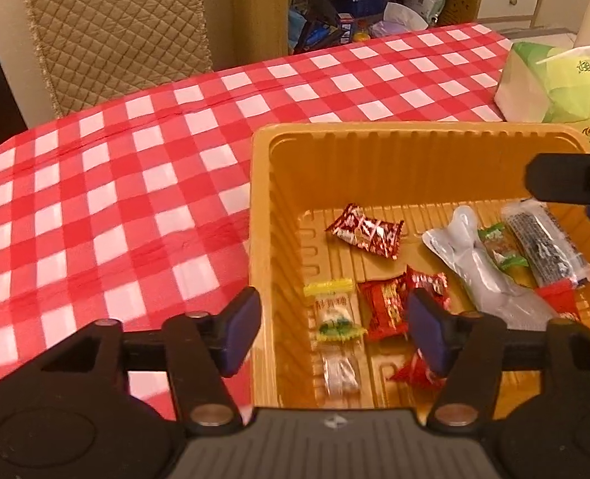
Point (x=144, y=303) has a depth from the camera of 274 millimeters.
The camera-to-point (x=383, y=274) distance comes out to 286 millimeters.
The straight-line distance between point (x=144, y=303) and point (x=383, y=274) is 168 millimeters.
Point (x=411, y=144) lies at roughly 288 millimeters from the camera.
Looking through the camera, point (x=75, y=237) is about 307 millimeters away.
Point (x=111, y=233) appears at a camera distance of 308 millimeters.
